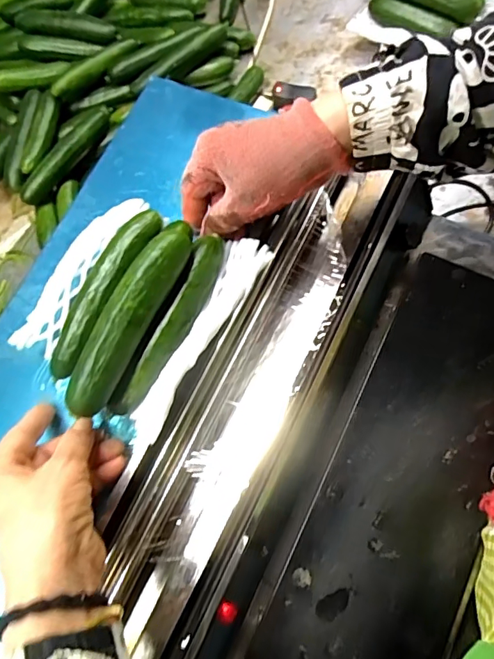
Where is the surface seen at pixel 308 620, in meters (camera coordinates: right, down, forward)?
(0.045, 0.214, 0.341)

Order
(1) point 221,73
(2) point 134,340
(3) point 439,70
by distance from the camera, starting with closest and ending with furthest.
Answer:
(3) point 439,70
(2) point 134,340
(1) point 221,73

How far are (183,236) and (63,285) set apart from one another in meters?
0.11

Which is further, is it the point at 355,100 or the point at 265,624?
the point at 265,624

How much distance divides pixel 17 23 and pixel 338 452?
726mm

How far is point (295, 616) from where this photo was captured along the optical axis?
1.120ft

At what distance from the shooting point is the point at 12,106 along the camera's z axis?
2.134 feet

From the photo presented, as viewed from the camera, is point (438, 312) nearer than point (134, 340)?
No

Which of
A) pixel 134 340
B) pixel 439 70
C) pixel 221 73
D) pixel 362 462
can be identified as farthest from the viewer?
pixel 221 73

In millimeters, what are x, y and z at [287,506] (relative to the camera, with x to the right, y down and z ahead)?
(32, 138, 361)

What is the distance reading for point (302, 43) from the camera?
2.149 feet

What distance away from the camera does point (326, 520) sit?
1.183 feet

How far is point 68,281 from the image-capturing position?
14.70 inches

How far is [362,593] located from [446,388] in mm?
172

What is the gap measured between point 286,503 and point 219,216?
0.743ft

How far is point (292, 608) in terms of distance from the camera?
34.2 centimetres

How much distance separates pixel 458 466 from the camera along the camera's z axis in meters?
0.36

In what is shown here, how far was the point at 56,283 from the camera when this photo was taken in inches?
14.58

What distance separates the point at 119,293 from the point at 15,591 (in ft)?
0.58

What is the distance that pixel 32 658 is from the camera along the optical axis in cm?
21.5

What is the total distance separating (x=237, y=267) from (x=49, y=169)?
37.1 centimetres

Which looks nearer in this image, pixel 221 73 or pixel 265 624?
pixel 265 624

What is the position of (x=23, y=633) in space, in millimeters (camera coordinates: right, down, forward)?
(-107, 145, 221)
